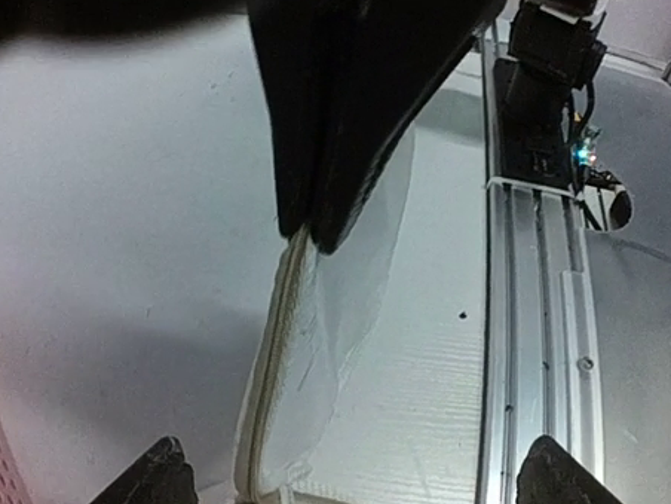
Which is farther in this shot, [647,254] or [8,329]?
[647,254]

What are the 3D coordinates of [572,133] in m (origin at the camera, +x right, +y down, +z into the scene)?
(0.238, -0.117, 0.462)

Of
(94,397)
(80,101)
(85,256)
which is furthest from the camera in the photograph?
(80,101)

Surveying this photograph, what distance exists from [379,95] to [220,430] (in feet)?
0.953

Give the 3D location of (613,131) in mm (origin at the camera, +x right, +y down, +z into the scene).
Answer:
(316, -132, 505)

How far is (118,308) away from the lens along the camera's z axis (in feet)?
1.203

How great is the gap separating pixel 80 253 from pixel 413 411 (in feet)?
0.961

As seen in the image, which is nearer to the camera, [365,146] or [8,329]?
[365,146]

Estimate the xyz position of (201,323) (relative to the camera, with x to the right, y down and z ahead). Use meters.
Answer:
(-0.099, 0.053, 0.366)

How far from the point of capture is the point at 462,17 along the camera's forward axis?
2.87 inches

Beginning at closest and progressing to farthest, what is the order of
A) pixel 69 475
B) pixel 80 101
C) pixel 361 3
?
pixel 361 3, pixel 69 475, pixel 80 101

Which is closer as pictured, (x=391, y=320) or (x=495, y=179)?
(x=391, y=320)

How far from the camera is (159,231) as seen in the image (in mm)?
410

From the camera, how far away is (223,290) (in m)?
0.383

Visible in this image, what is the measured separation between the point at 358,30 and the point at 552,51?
38.8 centimetres

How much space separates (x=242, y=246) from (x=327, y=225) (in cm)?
30.3

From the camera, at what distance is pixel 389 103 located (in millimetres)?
88

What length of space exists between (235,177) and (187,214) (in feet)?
0.188

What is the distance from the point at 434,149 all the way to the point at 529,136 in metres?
0.098

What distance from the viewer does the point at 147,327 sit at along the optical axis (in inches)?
14.18

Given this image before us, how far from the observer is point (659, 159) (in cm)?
48.7

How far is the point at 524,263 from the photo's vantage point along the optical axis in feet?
1.304

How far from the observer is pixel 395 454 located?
12.55 inches
